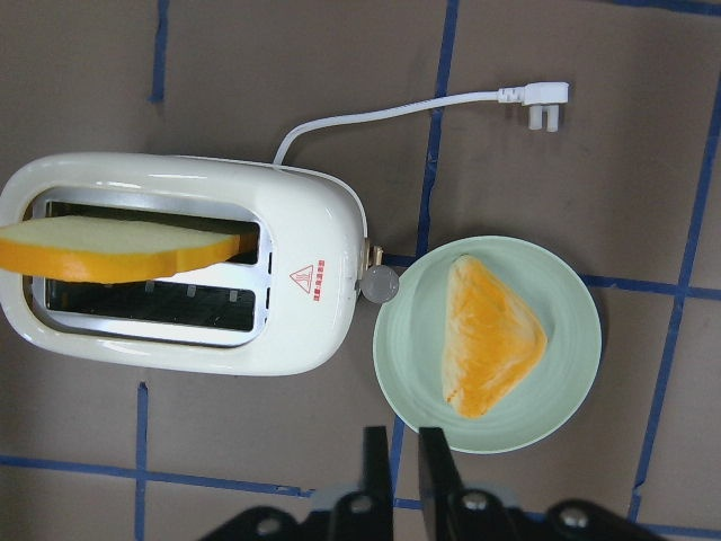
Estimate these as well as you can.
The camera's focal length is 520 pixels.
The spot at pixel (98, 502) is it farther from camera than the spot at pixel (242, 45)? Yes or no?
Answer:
yes
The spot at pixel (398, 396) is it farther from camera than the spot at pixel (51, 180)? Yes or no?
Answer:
yes
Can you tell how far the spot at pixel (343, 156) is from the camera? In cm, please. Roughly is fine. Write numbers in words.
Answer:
forty-five centimetres
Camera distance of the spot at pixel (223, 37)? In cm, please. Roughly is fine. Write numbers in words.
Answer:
forty-four centimetres
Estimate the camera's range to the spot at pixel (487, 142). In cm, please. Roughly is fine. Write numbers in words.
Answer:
forty-five centimetres
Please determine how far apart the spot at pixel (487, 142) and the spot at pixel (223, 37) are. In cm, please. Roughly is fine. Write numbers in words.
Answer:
twenty-four centimetres
